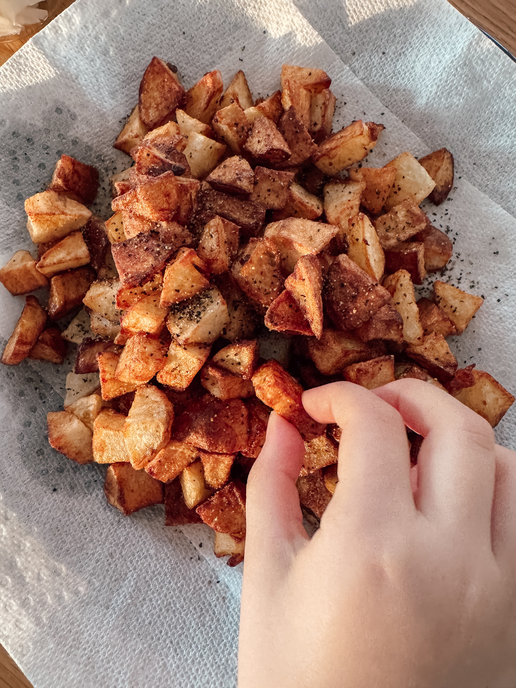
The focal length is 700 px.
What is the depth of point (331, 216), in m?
0.224
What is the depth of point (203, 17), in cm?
24.4
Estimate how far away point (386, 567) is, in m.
0.157
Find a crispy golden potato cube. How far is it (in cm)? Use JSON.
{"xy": [147, 425], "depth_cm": 21.0}
